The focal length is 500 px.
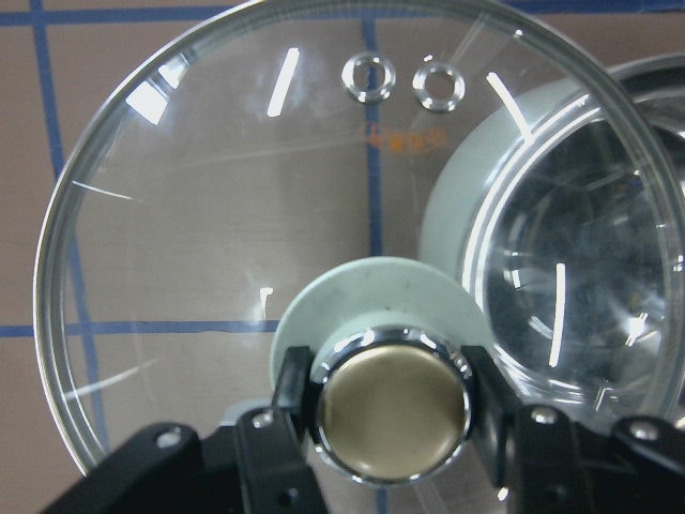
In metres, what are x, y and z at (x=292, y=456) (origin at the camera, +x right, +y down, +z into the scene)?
(-0.011, 0.036, 0.091)

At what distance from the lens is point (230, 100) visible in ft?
1.094

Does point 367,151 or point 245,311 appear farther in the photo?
point 245,311

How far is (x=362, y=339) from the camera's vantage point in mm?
131

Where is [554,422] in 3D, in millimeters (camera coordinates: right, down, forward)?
(43, 35, 106)

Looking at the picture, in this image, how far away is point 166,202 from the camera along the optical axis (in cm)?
35.6

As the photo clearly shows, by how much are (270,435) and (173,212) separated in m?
0.294

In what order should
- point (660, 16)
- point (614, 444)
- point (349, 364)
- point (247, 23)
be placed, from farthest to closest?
point (660, 16) → point (247, 23) → point (349, 364) → point (614, 444)

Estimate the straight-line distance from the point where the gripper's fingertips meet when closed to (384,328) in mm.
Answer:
32

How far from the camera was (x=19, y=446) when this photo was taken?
0.422 meters

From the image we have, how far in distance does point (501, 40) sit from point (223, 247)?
10.68 inches

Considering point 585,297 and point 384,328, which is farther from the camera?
point 585,297

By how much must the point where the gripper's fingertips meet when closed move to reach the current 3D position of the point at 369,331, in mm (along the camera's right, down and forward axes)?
(-7, -18, -26)

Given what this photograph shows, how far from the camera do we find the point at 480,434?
0.134 meters

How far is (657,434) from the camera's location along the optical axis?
0.101 meters

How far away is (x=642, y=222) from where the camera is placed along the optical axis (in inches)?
8.41

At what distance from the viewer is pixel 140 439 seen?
10.3cm

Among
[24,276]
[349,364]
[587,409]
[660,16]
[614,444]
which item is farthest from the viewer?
[24,276]

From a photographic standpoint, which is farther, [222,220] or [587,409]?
[222,220]

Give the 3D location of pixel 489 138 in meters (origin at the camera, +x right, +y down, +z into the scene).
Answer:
(0.063, -0.053, 0.228)

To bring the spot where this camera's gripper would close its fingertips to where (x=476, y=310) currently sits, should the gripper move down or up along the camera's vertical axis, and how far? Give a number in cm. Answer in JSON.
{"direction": "up", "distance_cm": 2.2}

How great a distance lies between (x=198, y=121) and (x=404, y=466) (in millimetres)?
270

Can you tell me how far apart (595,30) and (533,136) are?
200 mm

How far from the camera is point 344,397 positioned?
128 millimetres

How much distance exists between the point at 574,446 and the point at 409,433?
1.69 inches

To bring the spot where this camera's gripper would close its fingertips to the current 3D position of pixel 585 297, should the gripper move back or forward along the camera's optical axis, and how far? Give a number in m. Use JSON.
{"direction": "forward", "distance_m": 0.081}

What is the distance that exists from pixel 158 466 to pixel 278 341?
59 mm
